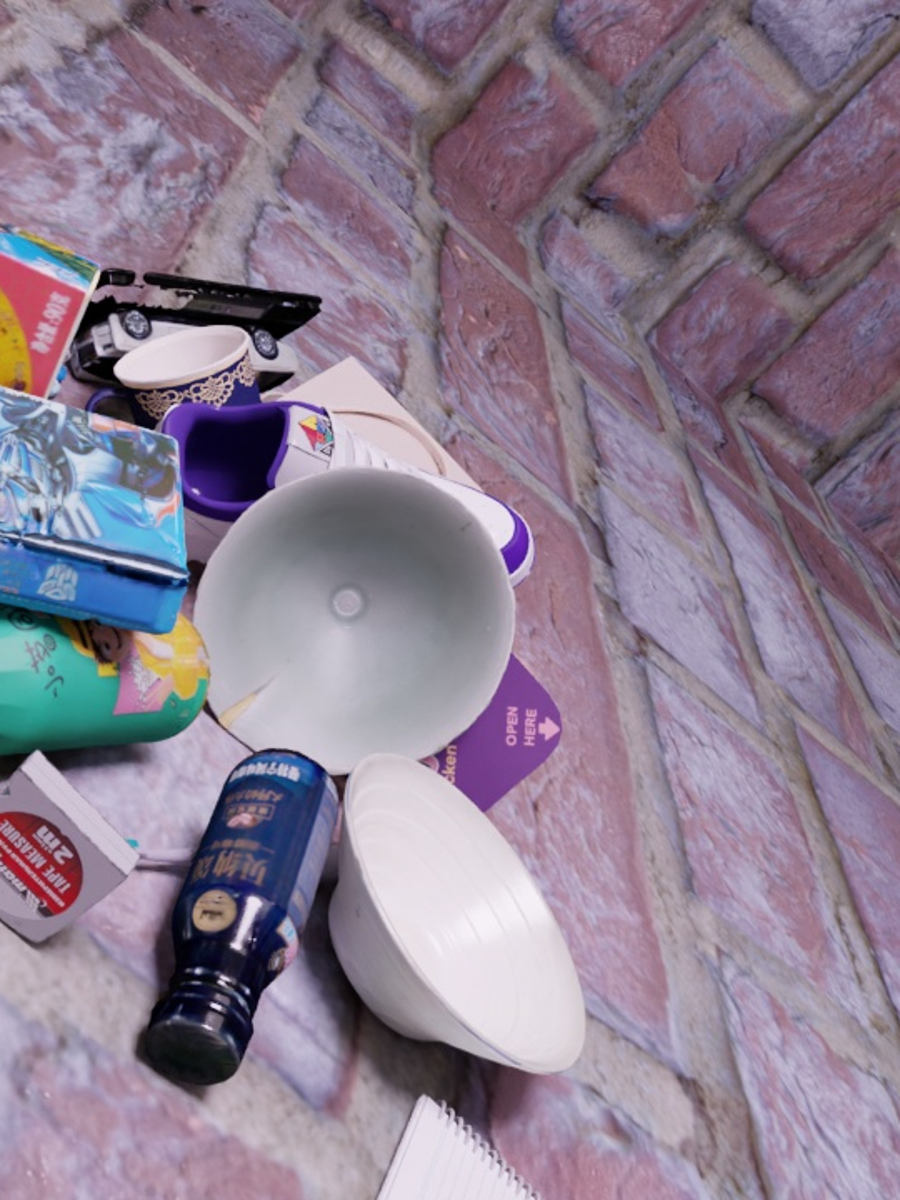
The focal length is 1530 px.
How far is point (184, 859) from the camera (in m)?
0.731
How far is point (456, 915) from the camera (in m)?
0.723
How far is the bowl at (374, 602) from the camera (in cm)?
83.8
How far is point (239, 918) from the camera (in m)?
0.630
